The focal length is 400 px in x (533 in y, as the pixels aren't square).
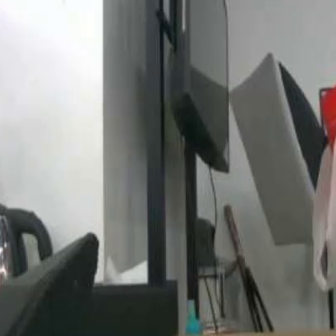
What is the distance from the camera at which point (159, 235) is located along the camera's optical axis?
1088mm

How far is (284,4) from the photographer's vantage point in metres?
3.110

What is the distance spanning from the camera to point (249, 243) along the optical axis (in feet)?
10.781

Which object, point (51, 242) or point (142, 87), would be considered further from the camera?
point (142, 87)

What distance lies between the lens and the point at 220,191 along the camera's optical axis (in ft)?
10.887

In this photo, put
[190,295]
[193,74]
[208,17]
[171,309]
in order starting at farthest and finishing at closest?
[190,295] > [208,17] > [193,74] > [171,309]

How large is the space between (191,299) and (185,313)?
5.1 cm

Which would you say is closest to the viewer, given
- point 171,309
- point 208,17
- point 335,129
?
point 335,129

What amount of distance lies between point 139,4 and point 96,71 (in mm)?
334

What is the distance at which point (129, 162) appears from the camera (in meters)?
1.163

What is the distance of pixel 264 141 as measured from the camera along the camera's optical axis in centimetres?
197.2

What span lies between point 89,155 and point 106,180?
6.3 centimetres

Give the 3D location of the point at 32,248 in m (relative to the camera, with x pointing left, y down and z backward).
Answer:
(0.320, 0.149, -1.012)

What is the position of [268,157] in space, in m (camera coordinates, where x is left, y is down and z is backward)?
(-0.515, -0.038, -1.984)

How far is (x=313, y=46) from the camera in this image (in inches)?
118.71

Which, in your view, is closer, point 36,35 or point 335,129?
point 335,129

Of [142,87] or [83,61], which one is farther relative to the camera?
[142,87]

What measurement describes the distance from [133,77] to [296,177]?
0.961 metres

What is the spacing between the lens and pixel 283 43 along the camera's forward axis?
3.070m

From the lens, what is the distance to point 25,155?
105.7 centimetres

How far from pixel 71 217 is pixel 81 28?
0.350 metres

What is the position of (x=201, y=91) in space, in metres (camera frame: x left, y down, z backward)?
(-0.097, -0.154, -1.098)

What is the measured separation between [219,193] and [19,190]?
240.3 centimetres
